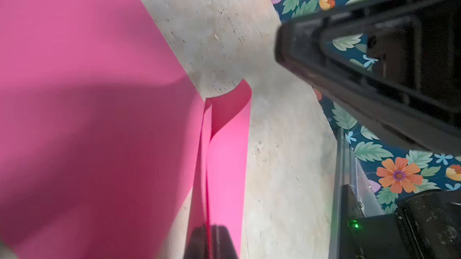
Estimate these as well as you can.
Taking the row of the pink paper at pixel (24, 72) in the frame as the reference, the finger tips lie below it.
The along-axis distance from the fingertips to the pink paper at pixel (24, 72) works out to 0.041 meters.
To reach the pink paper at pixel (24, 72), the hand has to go left.
